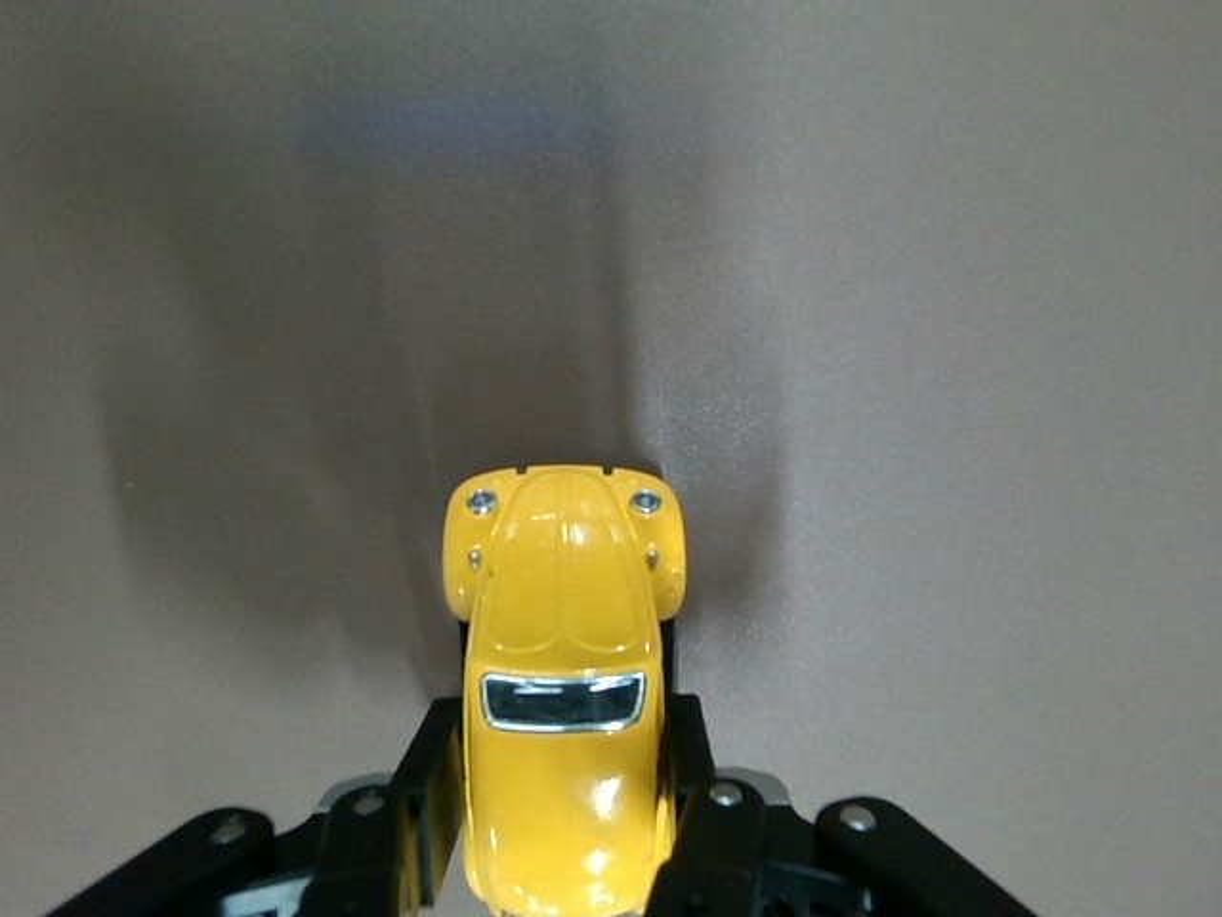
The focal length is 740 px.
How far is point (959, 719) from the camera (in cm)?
16.8
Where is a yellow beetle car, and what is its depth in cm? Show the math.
Location: (562, 554)
Edges: (464, 691), (663, 691)
Size in the image = 663 - 464 = 199 px
Real size: about 3.3 cm
Distance from the camera = focal length * real size / size in the image = 740 * 3.3 / 199 = 12.3 cm
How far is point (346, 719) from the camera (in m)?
0.158
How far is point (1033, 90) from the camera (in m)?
0.139
